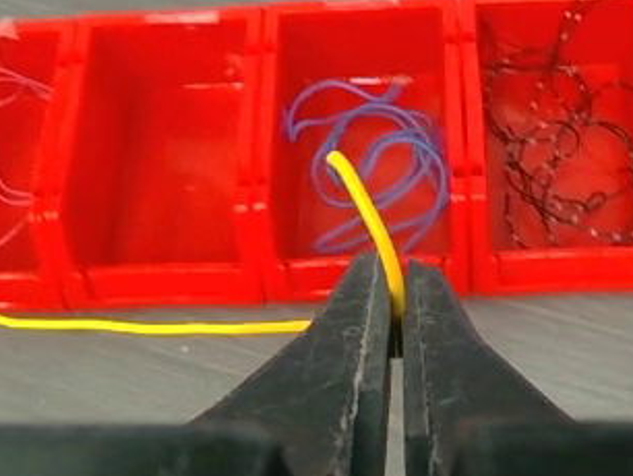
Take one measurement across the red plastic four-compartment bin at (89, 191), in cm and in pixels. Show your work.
Real size ≈ 18.0 cm
Edge pixels: (261, 7), (272, 298)
Size in the image = √((272 − 261)² + (298 − 7)²) = 291 px
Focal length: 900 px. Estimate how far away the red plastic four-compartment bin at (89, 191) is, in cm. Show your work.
Distance from the camera = focal length × real size ÷ size in the image = 900 × 18.0 ÷ 291 = 55.7 cm
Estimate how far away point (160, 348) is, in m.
0.556
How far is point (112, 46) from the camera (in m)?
0.579
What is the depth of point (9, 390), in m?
0.551
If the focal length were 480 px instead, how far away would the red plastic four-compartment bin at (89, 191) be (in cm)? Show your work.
Distance from the camera = focal length × real size ÷ size in the image = 480 × 18.0 ÷ 291 = 29.7 cm
